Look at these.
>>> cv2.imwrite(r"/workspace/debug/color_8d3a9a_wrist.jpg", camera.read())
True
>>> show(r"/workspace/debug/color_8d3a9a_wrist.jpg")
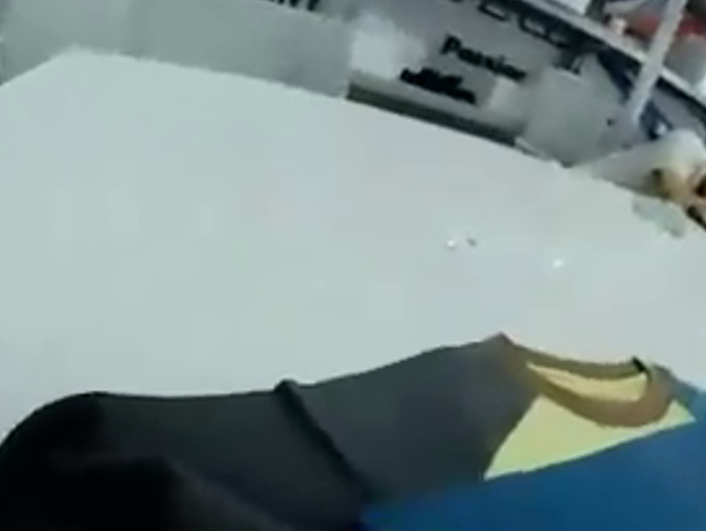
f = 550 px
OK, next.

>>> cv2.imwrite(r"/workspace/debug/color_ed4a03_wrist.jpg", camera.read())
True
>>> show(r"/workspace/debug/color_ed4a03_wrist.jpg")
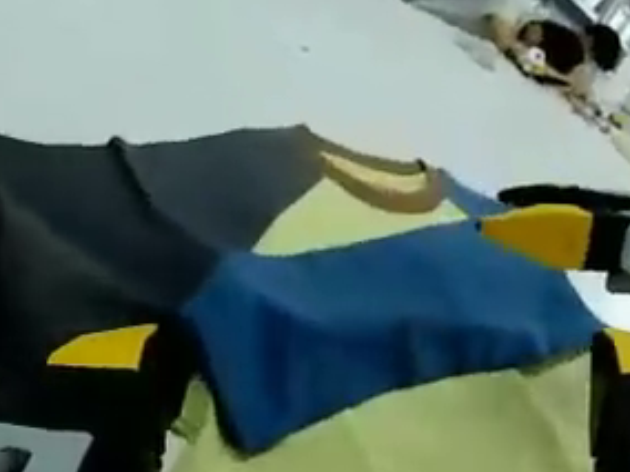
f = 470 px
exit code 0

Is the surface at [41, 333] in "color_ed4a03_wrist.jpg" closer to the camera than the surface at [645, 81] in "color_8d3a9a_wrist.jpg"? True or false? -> True
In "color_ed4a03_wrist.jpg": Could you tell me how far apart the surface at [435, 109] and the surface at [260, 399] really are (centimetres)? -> About 45.8 centimetres
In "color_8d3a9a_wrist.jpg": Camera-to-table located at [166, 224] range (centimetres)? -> About 33.0 centimetres
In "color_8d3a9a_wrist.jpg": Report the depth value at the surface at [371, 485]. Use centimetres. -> About 18.4 centimetres
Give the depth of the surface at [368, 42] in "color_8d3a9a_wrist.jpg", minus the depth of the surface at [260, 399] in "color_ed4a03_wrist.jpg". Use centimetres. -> 181.7 centimetres
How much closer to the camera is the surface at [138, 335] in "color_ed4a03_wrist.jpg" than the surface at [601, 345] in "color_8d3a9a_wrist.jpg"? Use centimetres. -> 25.0 centimetres
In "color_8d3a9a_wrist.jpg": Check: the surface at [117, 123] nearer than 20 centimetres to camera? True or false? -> False
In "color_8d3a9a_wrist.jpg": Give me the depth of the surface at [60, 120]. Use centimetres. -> About 45.2 centimetres
